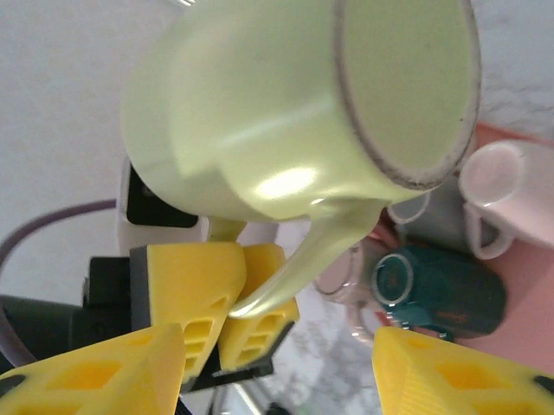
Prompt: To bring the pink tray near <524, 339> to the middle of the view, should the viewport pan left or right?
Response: right

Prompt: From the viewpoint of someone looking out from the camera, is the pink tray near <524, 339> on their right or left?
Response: right

